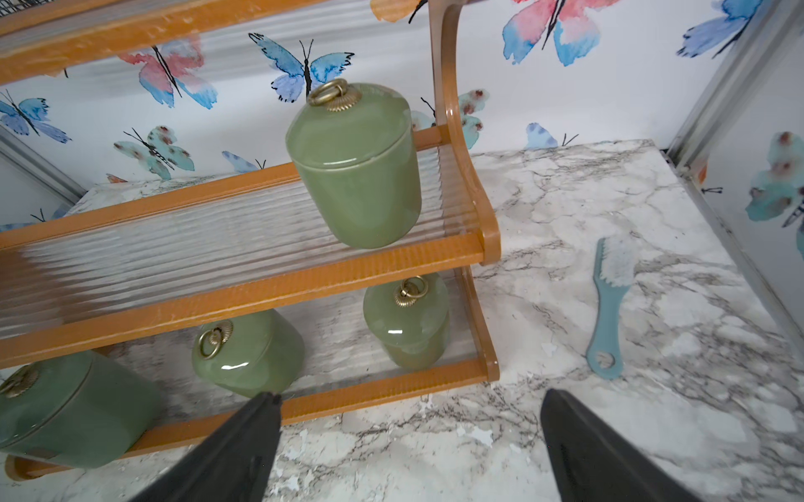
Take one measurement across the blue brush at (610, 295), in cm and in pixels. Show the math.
True size ~ 15.9 cm
Opposite edges: (602, 377), (617, 236)
Apparent size = sqrt((617 - 602)**2 + (377 - 236)**2) = 142 px
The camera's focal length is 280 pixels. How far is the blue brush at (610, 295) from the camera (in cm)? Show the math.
Depth = focal length * true size / apparent size = 280 * 15.9 / 142 = 31.4 cm
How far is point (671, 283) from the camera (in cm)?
31.3
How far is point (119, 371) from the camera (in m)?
0.27
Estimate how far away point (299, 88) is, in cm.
41.3
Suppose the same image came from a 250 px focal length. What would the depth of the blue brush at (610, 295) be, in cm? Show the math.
Depth = focal length * true size / apparent size = 250 * 15.9 / 142 = 28.0 cm
